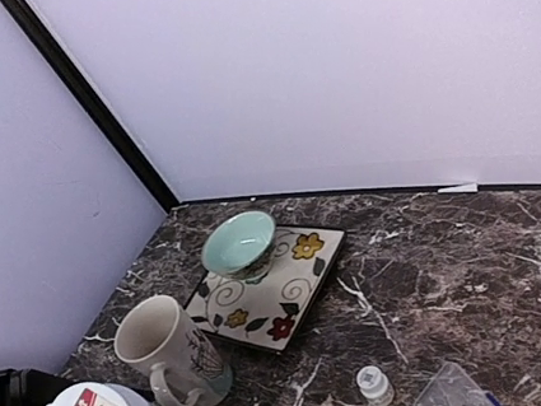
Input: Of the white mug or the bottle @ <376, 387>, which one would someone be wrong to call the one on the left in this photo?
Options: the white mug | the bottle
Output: the bottle
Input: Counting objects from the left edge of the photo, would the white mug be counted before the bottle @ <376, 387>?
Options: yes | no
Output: yes
